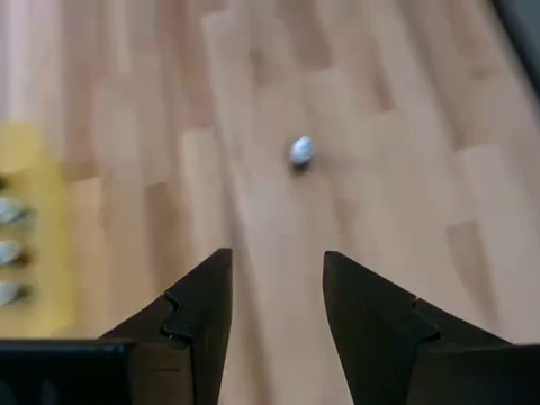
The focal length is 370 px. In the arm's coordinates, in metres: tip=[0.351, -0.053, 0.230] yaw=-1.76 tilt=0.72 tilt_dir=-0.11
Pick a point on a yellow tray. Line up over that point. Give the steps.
Yellow tray: at (5, 147)
Spot straight below the gripper: (282, 320)
Gap right in the image ≈ -0.282 m
Gap up in the image ≈ 0.171 m
Image right, in the arm's axes = (cos(yaw), sin(yaw)) = (cos(-1.76), sin(-1.76)) = (-0.188, -0.982)
Image up, in the arm's axes = (-sin(yaw), cos(yaw)) = (0.982, -0.188)
Move = gap right * image right + gap up * image up = -0.282 * (-0.188, -0.982) + 0.171 * (0.982, -0.188) = (0.221, 0.245) m
Goal = tip + move = (0.351, -0.053) + (0.221, 0.245) = (0.572, 0.192) m
Distance to move = sqrt(0.221^2 + 0.245^2) = 0.330 m
Lined up already (within 0.02 m)? 0.330 >= 0.02, so no
